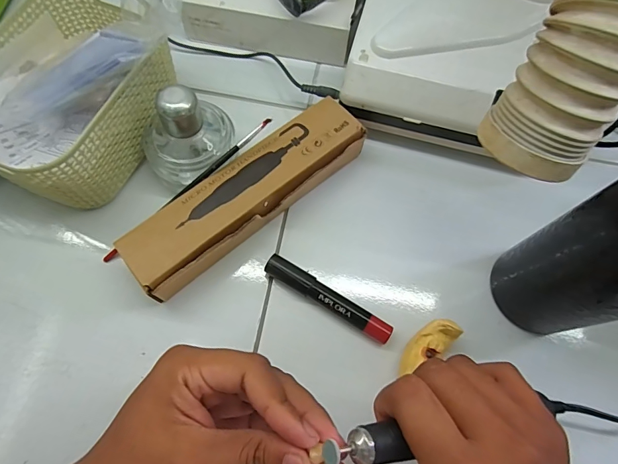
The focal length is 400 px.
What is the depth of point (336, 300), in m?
0.301
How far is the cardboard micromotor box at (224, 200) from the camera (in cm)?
32.5
